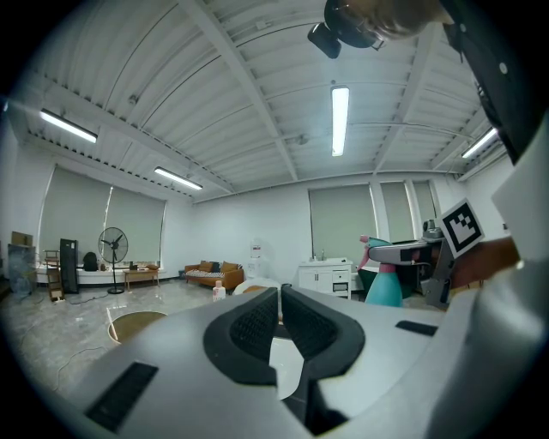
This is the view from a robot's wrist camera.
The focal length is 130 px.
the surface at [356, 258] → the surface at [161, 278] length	5.22 m
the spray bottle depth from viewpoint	0.17 m
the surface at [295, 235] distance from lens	3.04 m
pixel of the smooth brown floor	no smooth brown floor in view
